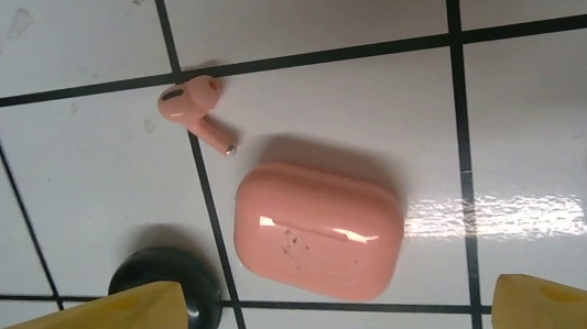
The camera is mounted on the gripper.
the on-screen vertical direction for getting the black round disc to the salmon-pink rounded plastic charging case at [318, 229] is up
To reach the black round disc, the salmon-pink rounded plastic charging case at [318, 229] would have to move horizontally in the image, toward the left.
